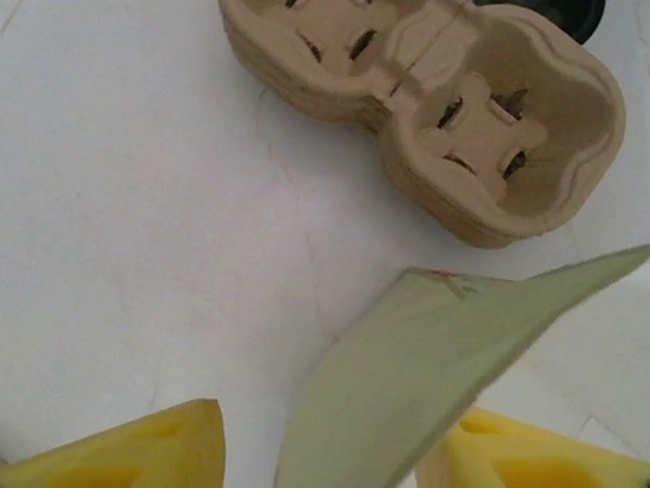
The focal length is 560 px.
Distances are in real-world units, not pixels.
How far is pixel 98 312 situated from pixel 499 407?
24.5 centimetres

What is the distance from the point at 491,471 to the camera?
0.069 m

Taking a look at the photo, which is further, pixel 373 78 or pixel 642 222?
pixel 642 222

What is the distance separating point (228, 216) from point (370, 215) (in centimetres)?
8.7

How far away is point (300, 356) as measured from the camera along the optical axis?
1.098ft

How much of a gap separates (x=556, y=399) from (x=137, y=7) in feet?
1.178

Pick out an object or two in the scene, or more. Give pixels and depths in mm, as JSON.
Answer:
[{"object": "resting cup carrier", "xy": [423, 64], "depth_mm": 269}]

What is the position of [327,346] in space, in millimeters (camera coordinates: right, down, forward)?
(2, 61, 336)

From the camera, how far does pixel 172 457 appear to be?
0.235ft

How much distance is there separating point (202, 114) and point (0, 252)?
0.147 m

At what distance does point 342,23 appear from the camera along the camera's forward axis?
0.307 metres

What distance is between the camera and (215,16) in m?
0.355

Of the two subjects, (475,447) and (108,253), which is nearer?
(475,447)

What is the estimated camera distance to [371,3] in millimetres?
311

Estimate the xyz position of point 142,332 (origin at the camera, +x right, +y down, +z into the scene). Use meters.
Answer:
(-0.108, 0.052, 0.329)

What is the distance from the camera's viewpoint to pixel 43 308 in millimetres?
327

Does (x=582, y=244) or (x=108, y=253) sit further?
(x=582, y=244)

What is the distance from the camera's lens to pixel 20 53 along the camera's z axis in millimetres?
343
